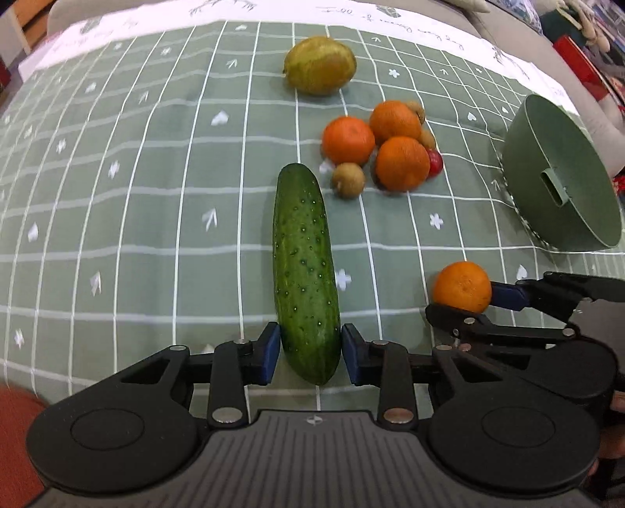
In the depth comparison of the cucumber at x=304, y=286 and the small brown fruit at x=348, y=177, the closer one is the cucumber.
The width across the small brown fruit at x=348, y=177 works out to 1 inch.
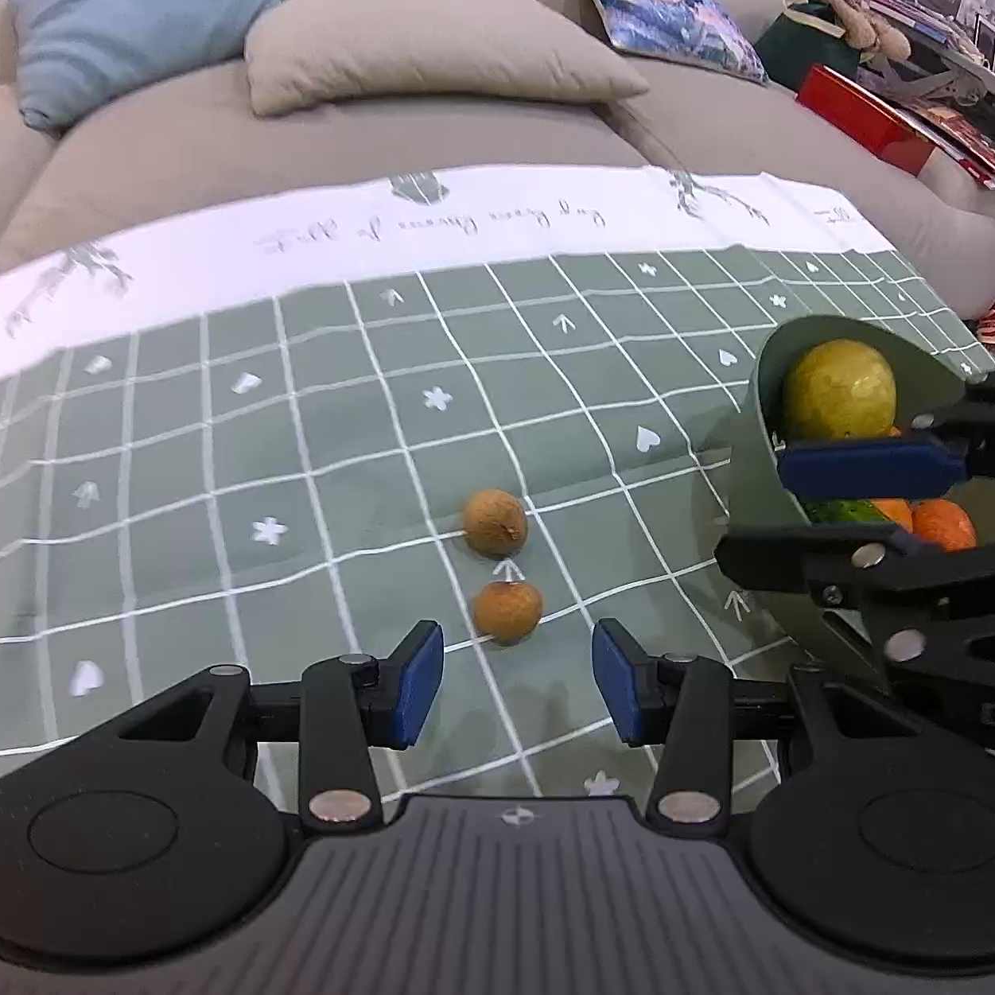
In the depth comparison of the small brown round fruit at x=494, y=515 and the red box at x=829, y=95, the closer one is the small brown round fruit.
The width across the small brown round fruit at x=494, y=515 works out to 1 inch.
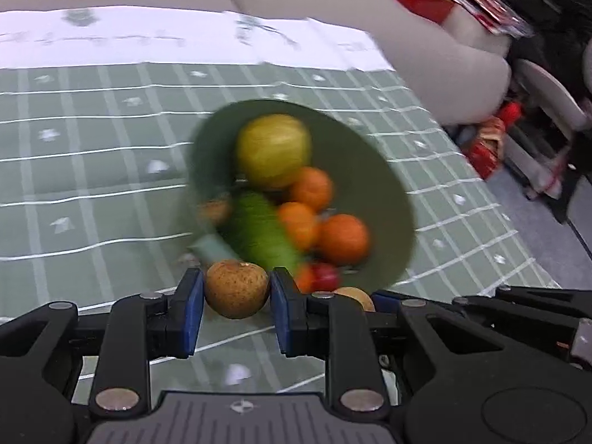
In the depth comparison of the green bowl at x=371, y=192 and the small brown round fruit at x=234, y=283, the closer one is the small brown round fruit.
The width across the orange at x=343, y=243 works out to 2 inches.
